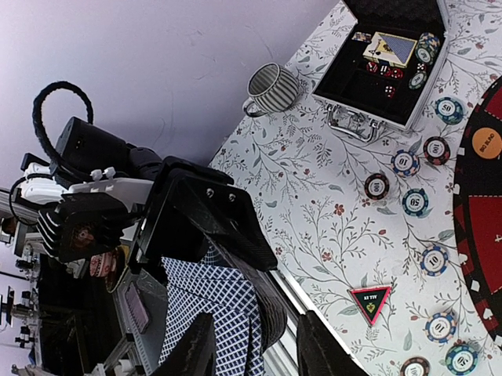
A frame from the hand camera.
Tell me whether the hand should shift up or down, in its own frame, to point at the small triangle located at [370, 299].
down
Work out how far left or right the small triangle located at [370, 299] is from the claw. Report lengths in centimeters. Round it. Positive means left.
-17
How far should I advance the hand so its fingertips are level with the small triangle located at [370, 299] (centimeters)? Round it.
17
